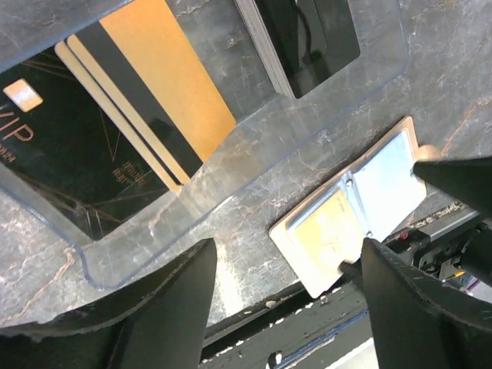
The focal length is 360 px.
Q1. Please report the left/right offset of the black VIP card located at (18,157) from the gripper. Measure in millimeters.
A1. 116 mm to the left

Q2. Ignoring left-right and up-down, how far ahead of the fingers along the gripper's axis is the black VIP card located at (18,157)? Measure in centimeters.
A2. about 3.2 cm

